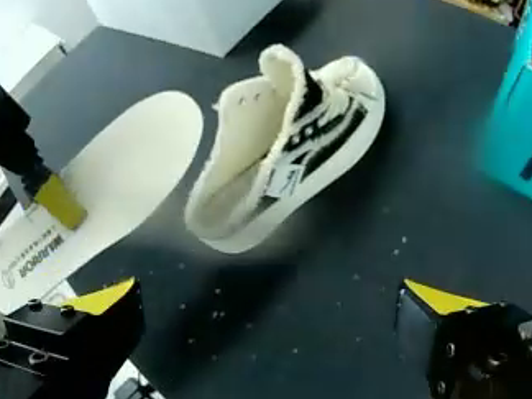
The shoe width? Use a full sentence. Answer: The shoe measures 13.5 centimetres across.
I need the length of the shoe. Use a full sentence. Answer: In the real world, the longest dimension of the shoe is about 23.5 centimetres.
How far off is the shoe from whoever took this picture? Use a full sentence. Answer: The range from the camera to the shoe is 27.6 centimetres.
